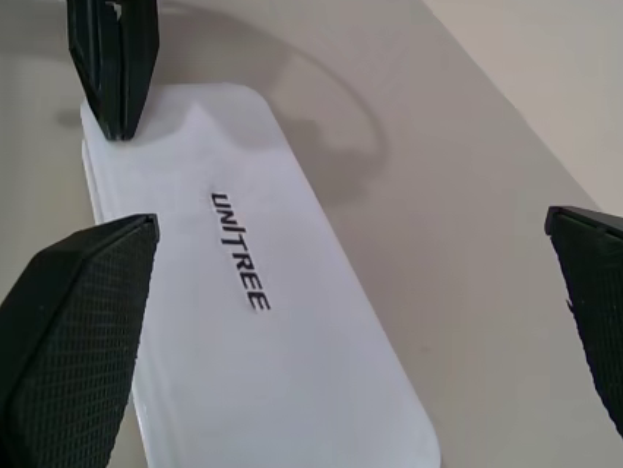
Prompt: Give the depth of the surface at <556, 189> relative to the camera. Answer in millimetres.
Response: 336 millimetres

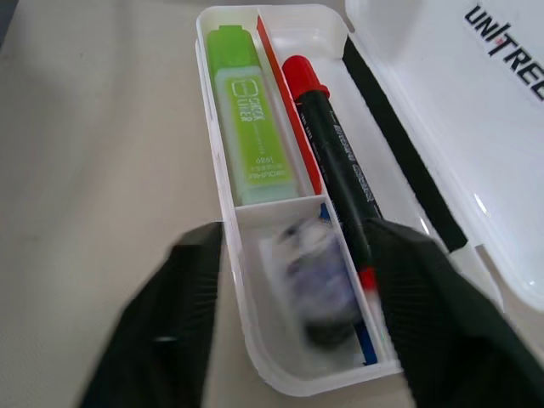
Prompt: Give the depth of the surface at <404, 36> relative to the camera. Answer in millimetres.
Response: 174 millimetres

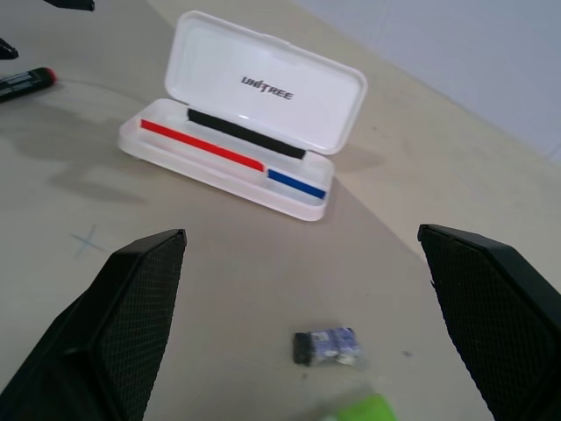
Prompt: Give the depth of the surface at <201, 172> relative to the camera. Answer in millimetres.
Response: 286 millimetres

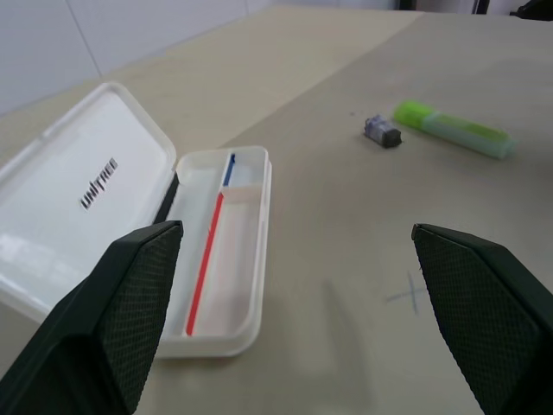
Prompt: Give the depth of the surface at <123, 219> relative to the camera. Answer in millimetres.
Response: 235 millimetres

